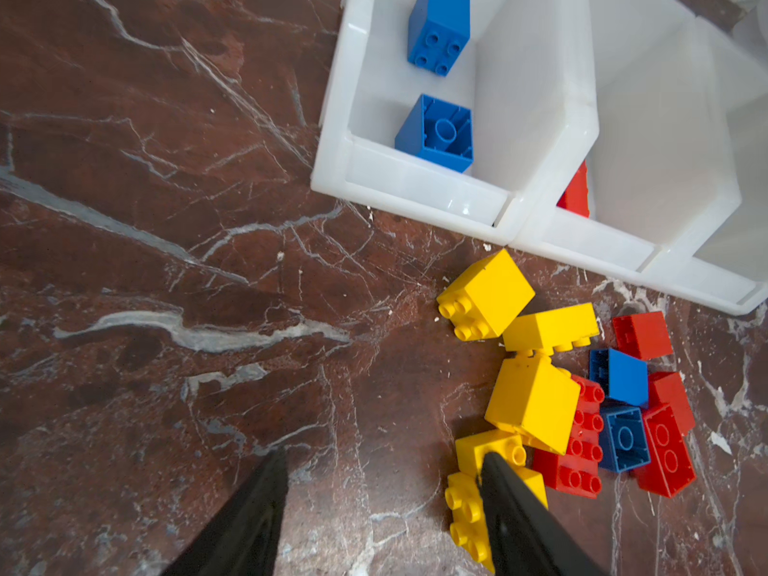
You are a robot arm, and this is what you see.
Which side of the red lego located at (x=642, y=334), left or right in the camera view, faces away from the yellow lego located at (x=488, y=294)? right
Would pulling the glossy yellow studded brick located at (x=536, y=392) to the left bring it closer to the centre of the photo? yes
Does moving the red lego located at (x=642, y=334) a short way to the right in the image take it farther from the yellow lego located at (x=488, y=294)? yes
